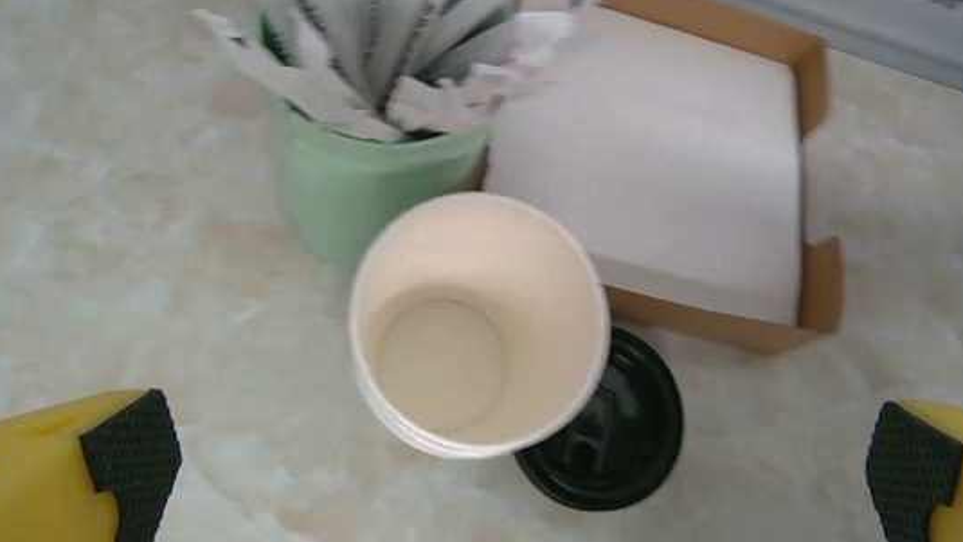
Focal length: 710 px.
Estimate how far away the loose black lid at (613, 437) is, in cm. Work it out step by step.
True size ≈ 8.6 cm
Endpoints: (561, 504), (667, 369)
Apparent size = √((667 − 561)² + (504 − 369)²) = 172 px
Distance = focal length × true size ÷ apparent size = 710 × 8.6 ÷ 172 = 35.5 cm
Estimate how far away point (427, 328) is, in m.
0.34
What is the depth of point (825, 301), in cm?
40.2
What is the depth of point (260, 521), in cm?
33.4
